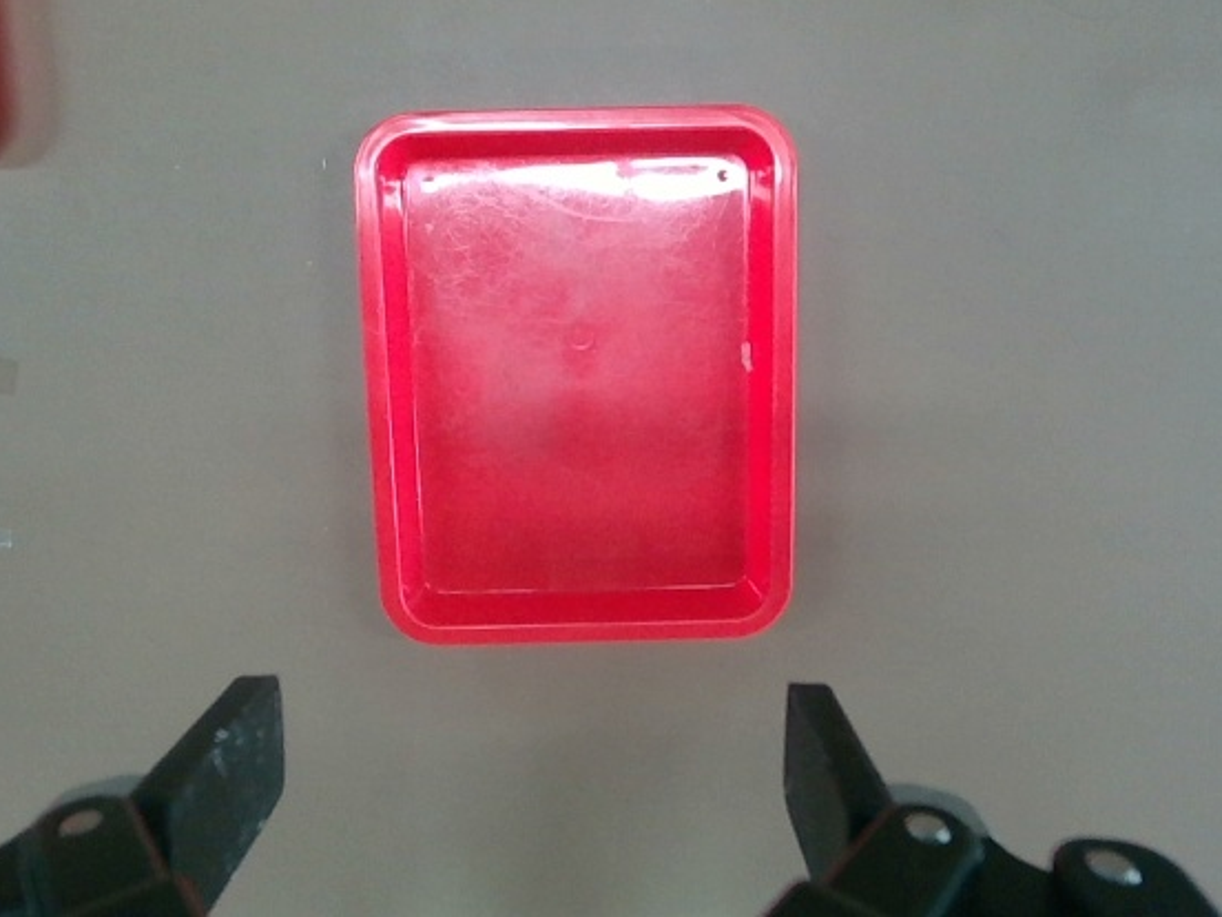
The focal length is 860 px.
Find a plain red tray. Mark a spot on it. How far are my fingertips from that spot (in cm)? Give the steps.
Where the fingertips would meet: at (542, 701), depth ≈ 16.4 cm
Plain red tray: at (581, 273), depth ≈ 54.8 cm
Forward = object depth − fingertip depth = 54.8 − 16.4 = 38.4 cm
Right of the fingertips ≈ -0.1 cm
Down from the fingertips ≈ -13.3 cm
Straight-line distance = √(forward² + right² + down²) = √(38.4² + (-0.1)² + (-13.3)²) = 40.6 cm
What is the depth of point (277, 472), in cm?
56.8
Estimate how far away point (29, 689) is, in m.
0.590
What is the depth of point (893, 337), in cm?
55.6
